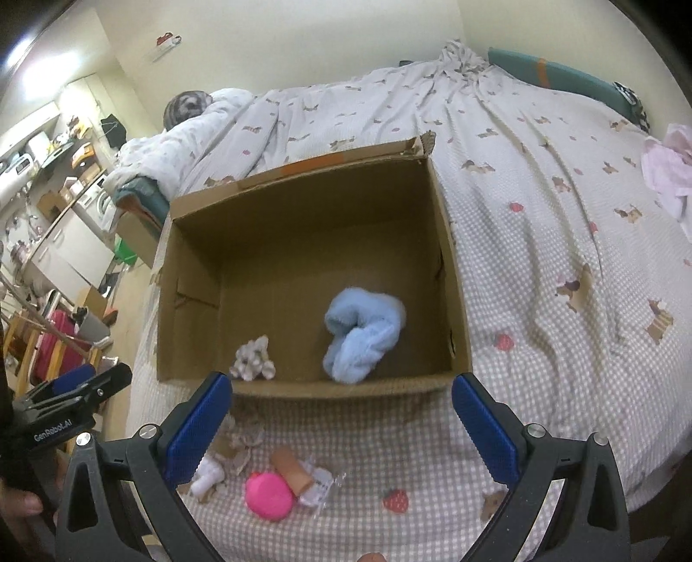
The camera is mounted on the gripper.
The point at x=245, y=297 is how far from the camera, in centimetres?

~32.5 cm.

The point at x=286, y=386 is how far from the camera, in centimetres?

~21.6 cm.

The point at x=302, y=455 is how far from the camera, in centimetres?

~22.1 cm.

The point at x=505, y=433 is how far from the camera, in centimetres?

~6.1 cm.

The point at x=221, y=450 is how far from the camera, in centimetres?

~22.3 cm.

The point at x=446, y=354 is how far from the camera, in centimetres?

~23.7 cm.

